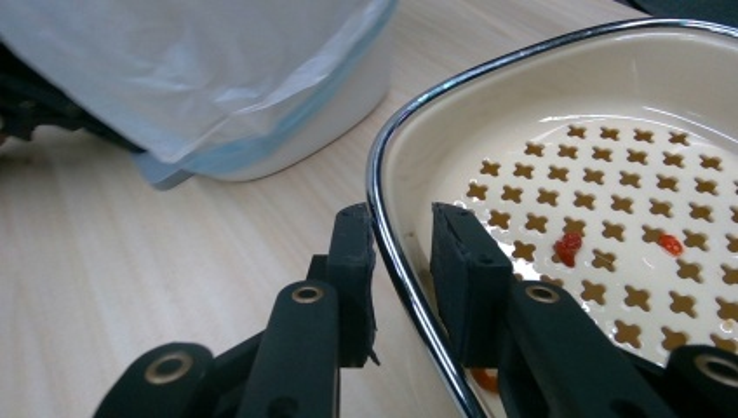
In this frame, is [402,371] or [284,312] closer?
[284,312]

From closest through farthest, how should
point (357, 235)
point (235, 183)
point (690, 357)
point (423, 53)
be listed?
1. point (690, 357)
2. point (357, 235)
3. point (235, 183)
4. point (423, 53)

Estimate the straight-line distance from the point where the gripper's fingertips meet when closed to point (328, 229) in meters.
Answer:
0.136

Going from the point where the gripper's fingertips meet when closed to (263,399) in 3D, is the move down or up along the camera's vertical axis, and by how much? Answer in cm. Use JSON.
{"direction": "down", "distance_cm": 1.8}

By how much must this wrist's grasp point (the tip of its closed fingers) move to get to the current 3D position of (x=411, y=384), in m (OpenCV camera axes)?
(0.013, 0.081, 0.077)

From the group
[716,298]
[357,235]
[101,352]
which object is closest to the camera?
[357,235]

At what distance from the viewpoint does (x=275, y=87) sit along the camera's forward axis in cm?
19.5

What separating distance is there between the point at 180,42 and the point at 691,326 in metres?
0.250

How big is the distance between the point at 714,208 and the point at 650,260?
45mm

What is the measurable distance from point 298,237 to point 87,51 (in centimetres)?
14.0

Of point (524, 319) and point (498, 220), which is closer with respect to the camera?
point (524, 319)

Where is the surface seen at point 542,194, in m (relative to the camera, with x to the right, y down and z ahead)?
(0.091, -0.008, 0.197)

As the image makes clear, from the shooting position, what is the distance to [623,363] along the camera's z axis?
0.054 meters

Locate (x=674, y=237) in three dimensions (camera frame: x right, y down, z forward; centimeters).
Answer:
(14.7, 1.4, 18.0)

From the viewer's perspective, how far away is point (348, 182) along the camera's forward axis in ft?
0.863

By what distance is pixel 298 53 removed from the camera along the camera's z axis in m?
0.188

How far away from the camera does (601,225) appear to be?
0.187m

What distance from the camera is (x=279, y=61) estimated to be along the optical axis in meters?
0.185

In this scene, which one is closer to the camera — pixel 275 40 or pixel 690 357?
pixel 690 357

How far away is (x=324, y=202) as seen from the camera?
25.5cm

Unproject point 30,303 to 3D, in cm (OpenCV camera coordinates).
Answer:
(-20.8, 5.9, 23.2)

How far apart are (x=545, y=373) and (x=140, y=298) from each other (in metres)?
0.240

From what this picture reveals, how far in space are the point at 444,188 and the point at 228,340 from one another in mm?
145

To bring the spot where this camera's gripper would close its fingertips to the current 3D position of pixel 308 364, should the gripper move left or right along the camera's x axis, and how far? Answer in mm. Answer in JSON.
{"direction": "left", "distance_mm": 17}

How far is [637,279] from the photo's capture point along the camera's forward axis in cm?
17.3

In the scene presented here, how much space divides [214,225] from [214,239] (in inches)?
0.44

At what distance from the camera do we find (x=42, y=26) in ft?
0.505
